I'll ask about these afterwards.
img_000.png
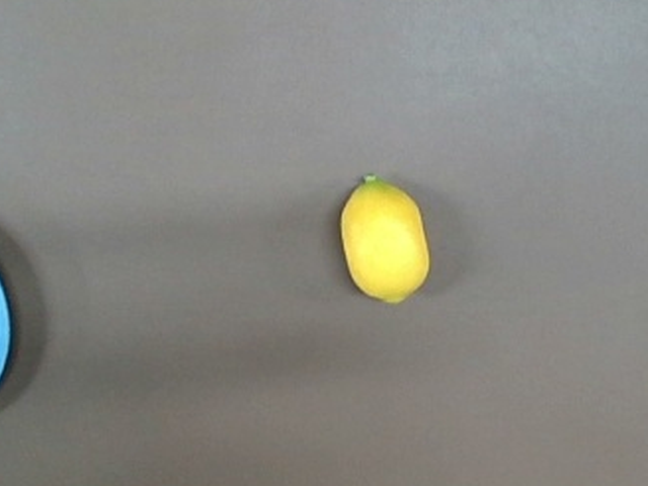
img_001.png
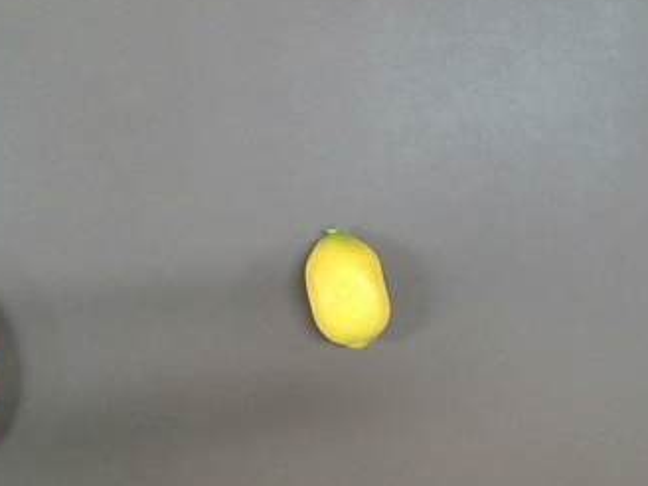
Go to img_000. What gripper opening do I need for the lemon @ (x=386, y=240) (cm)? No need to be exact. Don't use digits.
Six centimetres.

